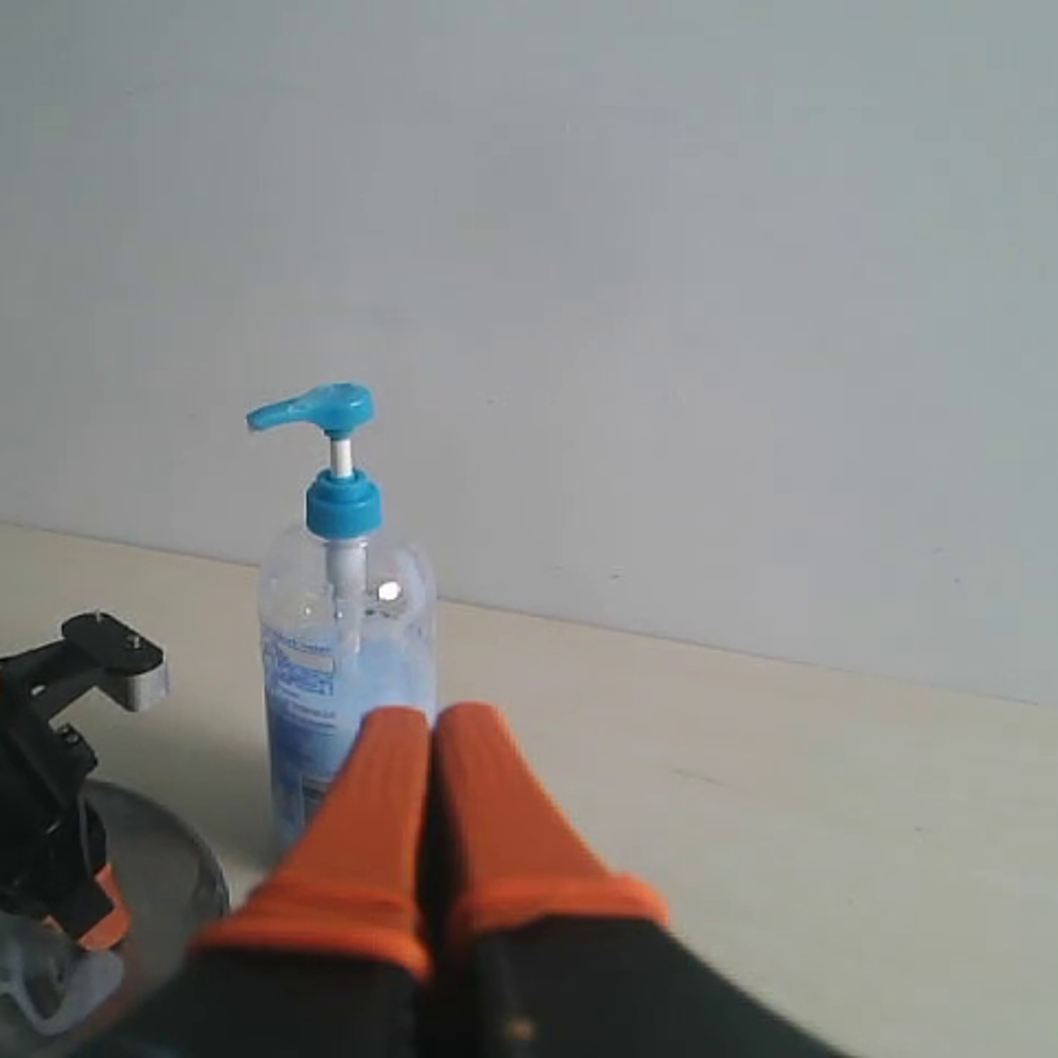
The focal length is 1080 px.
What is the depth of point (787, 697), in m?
0.714
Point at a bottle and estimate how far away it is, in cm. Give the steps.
Position in the image: (344, 589)
Edges: (261, 619), (435, 609)
Size in pixels = sqrt((435 - 261)**2 + (619 - 609)**2) = 174 px
Physical size ~ 8.5 cm
Distance = focal length * physical size / size in pixels = 1080 * 8.5 / 174 = 52.8 cm
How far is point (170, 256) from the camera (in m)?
0.782
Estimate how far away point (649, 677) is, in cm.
73.7
